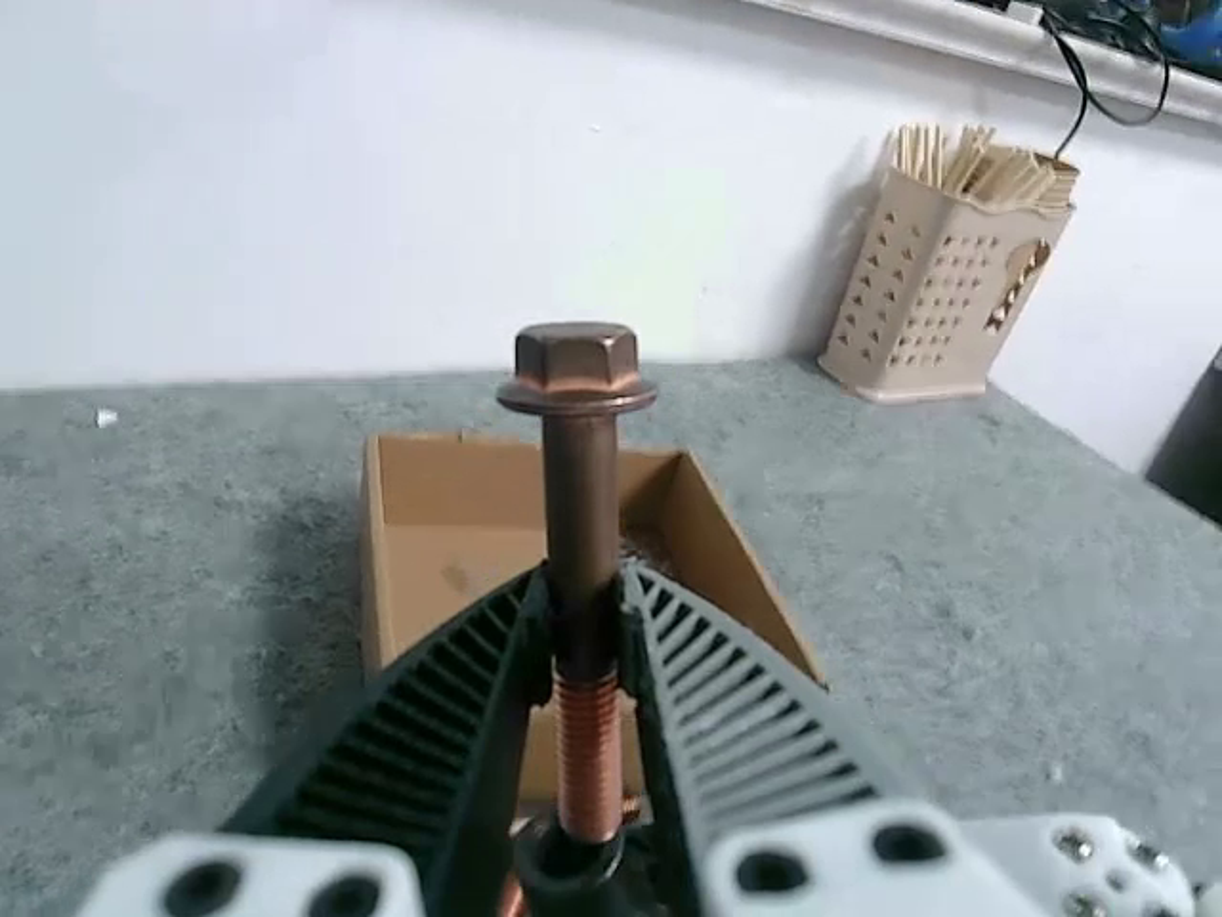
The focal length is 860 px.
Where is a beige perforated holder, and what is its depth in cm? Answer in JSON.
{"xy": [948, 268], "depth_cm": 62.1}
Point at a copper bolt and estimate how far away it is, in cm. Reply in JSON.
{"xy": [575, 367], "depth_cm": 10.6}
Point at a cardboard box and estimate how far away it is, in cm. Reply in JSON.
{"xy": [451, 501], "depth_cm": 39.9}
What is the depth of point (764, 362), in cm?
66.6
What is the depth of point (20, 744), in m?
0.266
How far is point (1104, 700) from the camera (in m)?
0.414
